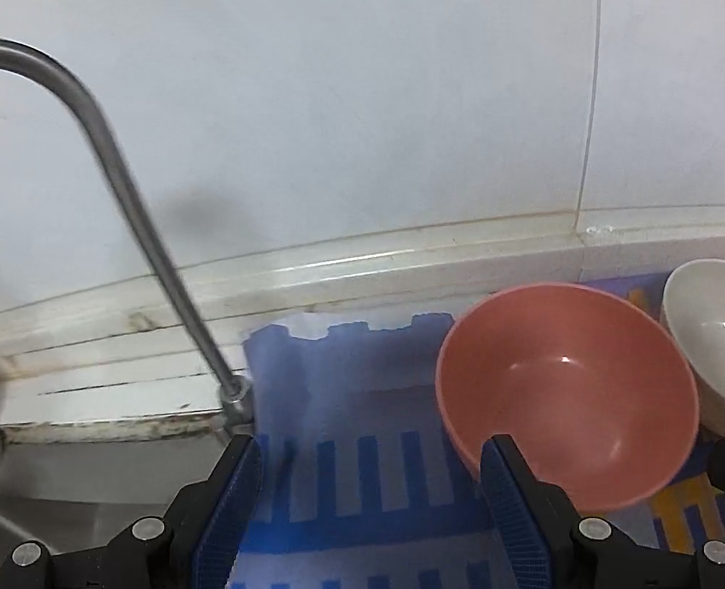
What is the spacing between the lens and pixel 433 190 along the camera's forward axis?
0.824 feet

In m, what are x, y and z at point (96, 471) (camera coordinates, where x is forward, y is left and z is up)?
(0.248, 0.184, -0.117)

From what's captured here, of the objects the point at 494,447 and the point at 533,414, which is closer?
the point at 494,447

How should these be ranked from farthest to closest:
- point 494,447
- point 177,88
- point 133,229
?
point 177,88 > point 133,229 > point 494,447

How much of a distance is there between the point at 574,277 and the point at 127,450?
0.328 m

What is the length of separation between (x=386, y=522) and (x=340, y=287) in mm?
143

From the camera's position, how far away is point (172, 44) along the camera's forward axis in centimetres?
18.1

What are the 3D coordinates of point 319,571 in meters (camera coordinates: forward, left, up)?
(0.180, 0.021, -0.130)

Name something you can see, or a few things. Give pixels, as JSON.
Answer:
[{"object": "curved steel faucet", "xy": [19, 59]}]

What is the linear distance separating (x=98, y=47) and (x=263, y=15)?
8.8 cm

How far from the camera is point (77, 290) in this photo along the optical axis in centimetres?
27.4

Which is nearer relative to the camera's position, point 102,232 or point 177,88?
point 177,88

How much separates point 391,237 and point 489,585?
7.90 inches

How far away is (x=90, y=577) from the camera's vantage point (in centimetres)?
5.9

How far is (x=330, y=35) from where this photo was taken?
0.189m

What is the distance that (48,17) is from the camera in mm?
154

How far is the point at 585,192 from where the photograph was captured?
0.255 meters

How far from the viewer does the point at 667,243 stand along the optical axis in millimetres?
266
